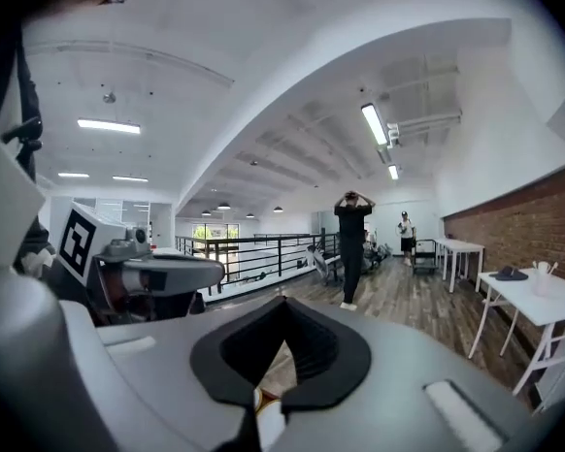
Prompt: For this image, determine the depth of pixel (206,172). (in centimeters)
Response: I'd estimate 225.6 centimeters.

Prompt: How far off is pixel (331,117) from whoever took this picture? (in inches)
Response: About 99.9 inches from the camera.

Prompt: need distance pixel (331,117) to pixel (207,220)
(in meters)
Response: The distance is about 5.076 meters.

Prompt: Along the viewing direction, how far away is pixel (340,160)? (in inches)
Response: I'd estimate 164.2 inches.

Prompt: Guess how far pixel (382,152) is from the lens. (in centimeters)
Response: Looks like 266.4 centimeters.

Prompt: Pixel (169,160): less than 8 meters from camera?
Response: yes

